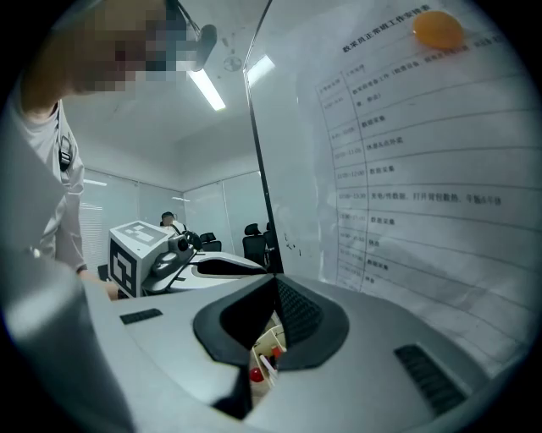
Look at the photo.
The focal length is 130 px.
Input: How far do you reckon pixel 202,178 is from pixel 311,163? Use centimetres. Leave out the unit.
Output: 307.1
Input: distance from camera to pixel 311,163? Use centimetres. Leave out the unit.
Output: 12.4
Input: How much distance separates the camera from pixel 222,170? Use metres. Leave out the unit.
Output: 2.572
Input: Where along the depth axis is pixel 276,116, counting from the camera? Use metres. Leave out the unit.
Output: 0.171
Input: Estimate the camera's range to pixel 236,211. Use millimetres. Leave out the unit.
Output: 2564
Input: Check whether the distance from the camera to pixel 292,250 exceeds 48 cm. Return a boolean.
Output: false
